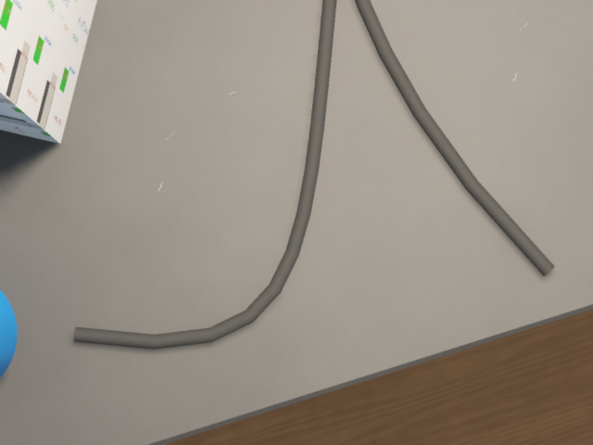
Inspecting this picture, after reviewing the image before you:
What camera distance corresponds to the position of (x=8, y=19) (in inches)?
17.13

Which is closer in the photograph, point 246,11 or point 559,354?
point 246,11

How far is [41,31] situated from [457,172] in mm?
180

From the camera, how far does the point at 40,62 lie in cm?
49.1

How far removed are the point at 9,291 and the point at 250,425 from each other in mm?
657

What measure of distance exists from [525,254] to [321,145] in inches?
3.76

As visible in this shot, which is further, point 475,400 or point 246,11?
point 475,400

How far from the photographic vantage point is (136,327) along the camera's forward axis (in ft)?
1.813

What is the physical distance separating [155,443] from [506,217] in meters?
0.171

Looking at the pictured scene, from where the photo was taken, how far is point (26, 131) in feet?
1.778

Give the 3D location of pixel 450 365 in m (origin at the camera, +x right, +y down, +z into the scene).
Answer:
(0.137, 0.127, 1.193)

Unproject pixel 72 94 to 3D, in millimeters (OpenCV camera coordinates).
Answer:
(-93, -54, 560)

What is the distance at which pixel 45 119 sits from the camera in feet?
1.710

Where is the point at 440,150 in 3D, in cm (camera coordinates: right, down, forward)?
(6.0, -3.0, 55.5)

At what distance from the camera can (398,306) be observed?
55.3 cm

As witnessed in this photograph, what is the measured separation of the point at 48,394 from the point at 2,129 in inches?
4.38

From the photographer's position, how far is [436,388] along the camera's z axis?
119.2 centimetres

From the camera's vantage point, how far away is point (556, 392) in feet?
3.908

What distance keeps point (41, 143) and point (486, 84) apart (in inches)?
7.40

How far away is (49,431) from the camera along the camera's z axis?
549 mm
